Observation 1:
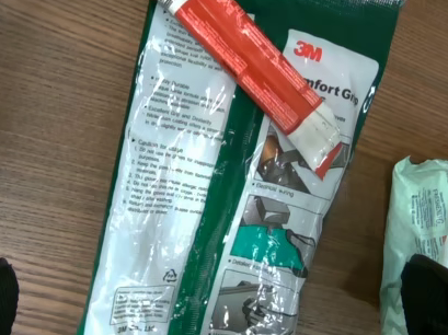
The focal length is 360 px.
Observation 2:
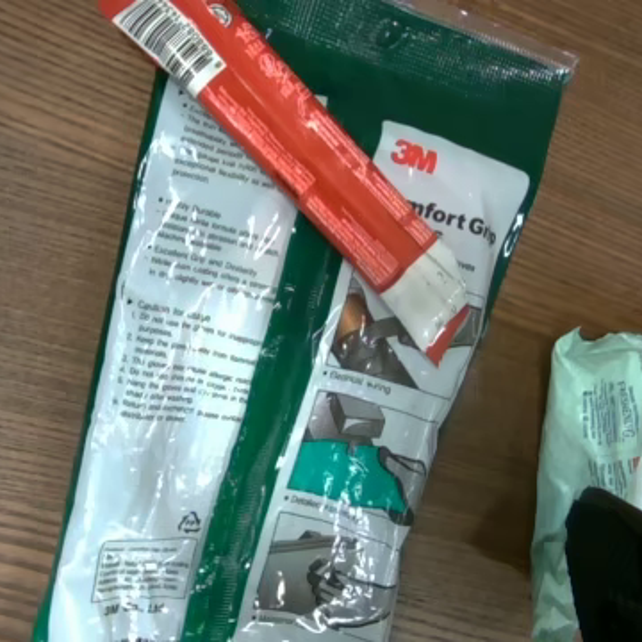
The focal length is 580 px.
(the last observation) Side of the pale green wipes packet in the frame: right.
